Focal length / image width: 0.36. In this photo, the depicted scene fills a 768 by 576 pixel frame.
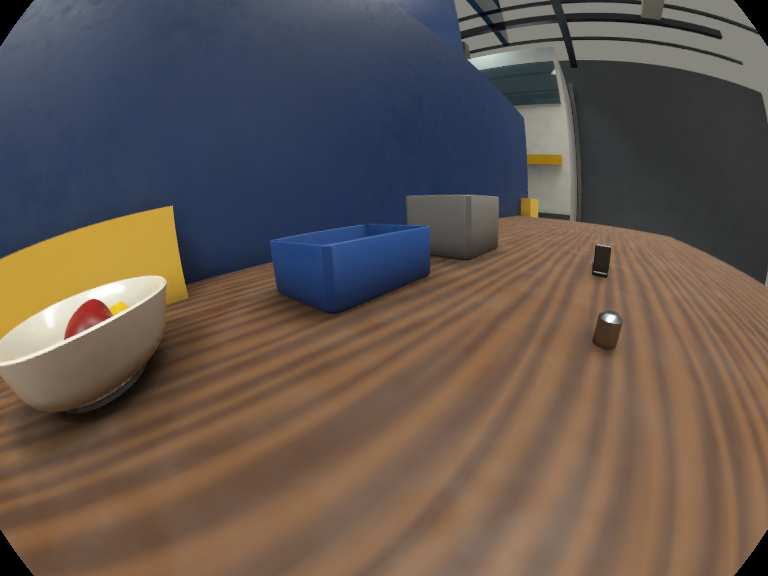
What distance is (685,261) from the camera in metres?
0.34

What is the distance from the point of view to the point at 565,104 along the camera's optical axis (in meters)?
2.50

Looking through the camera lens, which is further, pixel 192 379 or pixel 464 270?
pixel 464 270

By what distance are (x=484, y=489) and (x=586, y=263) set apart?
39.3 cm

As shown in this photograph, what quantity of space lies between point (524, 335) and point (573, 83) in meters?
6.75

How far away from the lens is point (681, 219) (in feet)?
9.59

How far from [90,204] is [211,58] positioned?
279 millimetres

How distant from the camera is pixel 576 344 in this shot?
13.9 centimetres

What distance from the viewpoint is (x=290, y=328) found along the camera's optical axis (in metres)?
0.19

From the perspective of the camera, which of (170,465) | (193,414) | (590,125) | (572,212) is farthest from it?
(590,125)

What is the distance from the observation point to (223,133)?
0.32m

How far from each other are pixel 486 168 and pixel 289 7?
37.32 inches

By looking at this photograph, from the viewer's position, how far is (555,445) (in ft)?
0.25

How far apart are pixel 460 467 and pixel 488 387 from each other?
4.8 cm

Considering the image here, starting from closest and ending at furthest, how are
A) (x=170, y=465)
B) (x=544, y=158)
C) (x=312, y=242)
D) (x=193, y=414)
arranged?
(x=170, y=465) → (x=193, y=414) → (x=312, y=242) → (x=544, y=158)

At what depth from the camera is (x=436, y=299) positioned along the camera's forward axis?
23.0 cm

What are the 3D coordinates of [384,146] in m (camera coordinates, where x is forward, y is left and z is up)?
(0.573, -0.001, 0.326)

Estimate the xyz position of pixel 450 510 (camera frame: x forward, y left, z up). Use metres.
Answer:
(0.061, -0.020, -0.066)

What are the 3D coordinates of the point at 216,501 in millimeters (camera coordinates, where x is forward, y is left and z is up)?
(59, 55, -71)

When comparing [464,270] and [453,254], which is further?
[453,254]

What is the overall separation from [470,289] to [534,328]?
0.09 m

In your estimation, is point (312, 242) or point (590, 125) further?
point (590, 125)

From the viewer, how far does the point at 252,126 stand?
0.35 meters
